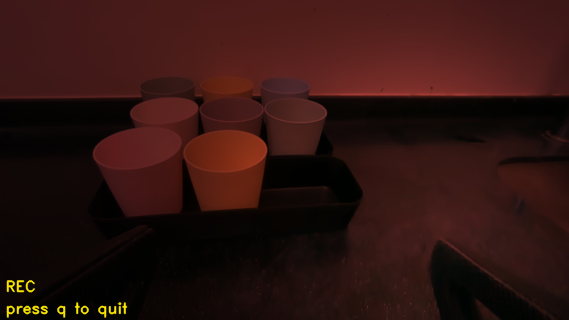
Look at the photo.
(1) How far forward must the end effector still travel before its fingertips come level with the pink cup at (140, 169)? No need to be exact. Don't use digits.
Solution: thirteen centimetres
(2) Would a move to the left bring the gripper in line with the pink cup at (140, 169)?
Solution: yes
